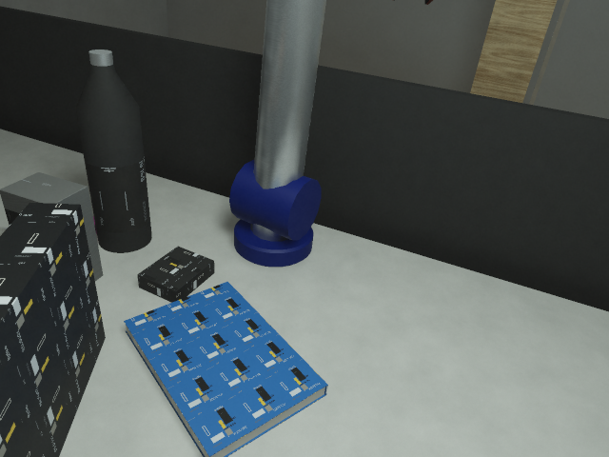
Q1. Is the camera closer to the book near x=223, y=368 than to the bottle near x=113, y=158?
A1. yep

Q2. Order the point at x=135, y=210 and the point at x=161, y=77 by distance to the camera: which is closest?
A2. the point at x=135, y=210

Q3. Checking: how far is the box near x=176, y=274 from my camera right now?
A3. 69.3 centimeters

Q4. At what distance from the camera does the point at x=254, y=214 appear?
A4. 75.1 centimeters

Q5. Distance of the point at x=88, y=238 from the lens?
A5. 66.5 centimeters

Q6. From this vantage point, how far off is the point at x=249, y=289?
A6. 72.0 centimeters

